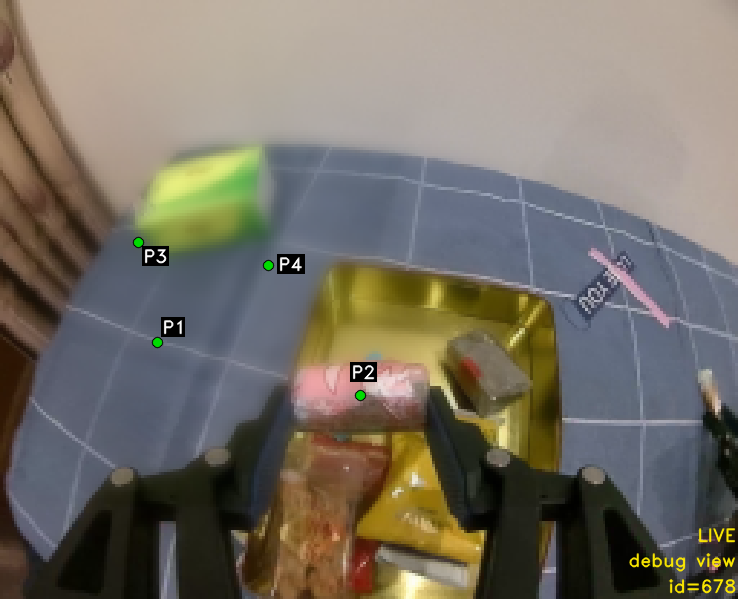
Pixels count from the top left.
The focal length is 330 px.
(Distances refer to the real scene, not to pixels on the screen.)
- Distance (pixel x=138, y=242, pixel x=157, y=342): 0.15 meters
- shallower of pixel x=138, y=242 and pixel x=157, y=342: pixel x=157, y=342
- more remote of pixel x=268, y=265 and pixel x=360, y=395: pixel x=268, y=265
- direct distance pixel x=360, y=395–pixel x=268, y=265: 0.22 meters
